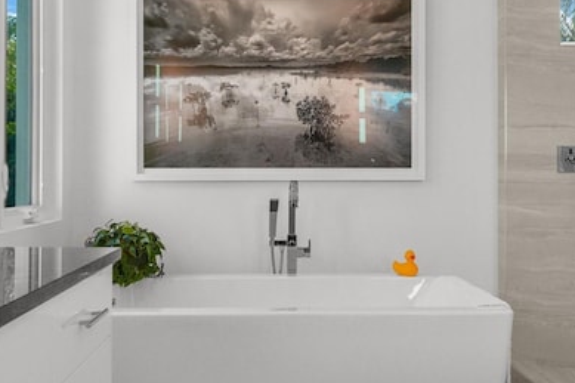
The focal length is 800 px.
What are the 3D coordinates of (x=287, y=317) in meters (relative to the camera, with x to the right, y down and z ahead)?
(0.00, 0.43, 2.77)

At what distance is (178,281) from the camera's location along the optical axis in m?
3.68

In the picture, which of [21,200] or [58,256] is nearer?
[58,256]

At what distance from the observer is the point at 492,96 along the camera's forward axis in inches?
157

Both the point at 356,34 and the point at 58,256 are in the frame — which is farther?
the point at 356,34

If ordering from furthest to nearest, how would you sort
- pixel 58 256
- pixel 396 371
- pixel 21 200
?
pixel 21 200 > pixel 396 371 > pixel 58 256

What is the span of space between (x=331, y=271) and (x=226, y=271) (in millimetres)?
516

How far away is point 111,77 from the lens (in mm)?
3931

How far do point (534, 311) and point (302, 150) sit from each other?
138 cm

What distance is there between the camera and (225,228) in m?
3.93

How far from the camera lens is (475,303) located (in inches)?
122

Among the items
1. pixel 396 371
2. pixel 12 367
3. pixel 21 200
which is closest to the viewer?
pixel 12 367

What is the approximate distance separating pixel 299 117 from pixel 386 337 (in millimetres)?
1433

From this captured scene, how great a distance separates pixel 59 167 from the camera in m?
3.75

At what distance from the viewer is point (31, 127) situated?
359 cm

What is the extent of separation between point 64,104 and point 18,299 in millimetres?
2725

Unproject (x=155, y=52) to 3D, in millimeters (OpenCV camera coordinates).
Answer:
(-639, -674, 3889)

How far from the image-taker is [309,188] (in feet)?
12.9

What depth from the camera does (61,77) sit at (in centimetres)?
375

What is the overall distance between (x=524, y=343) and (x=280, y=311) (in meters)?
1.69

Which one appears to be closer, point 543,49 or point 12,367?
point 12,367

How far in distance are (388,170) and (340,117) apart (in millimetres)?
346

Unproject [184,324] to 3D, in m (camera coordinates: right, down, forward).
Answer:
(-0.36, 0.46, 2.76)
